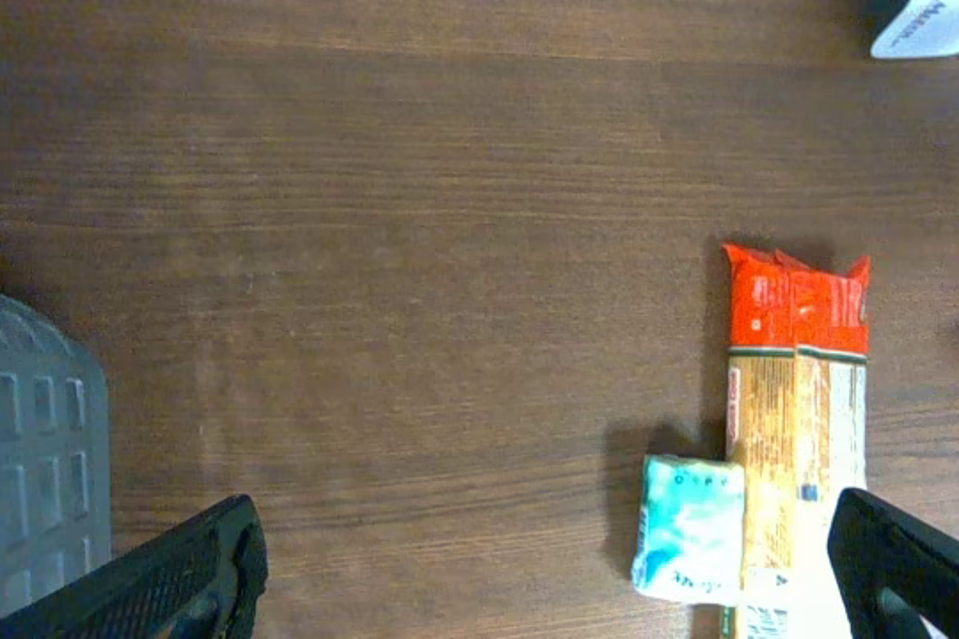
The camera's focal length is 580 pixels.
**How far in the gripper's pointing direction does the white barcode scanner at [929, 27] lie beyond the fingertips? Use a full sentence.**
Along the gripper's pointing direction, the white barcode scanner at [929, 27] lies ahead of the fingertips by 0.348 m.

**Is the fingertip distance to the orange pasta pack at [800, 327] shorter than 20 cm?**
No

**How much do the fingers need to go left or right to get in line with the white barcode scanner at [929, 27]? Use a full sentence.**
The side-to-side move that centers the gripper on the white barcode scanner at [929, 27] is 0.246 m right.

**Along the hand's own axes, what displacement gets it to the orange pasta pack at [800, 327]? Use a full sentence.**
The hand-frame displacement from the fingertips to the orange pasta pack at [800, 327] is 0.143 m right, 0.077 m down and 0.225 m forward.

